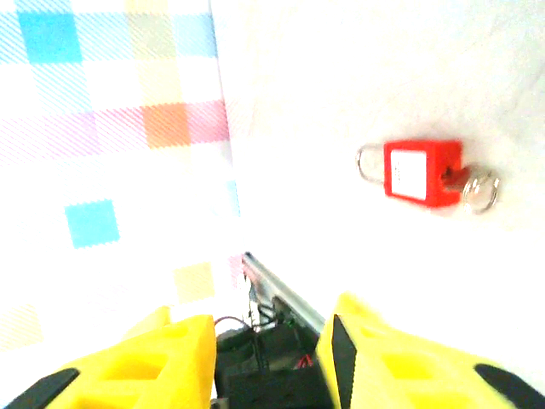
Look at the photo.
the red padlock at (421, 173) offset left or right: 0.089 metres to the right.
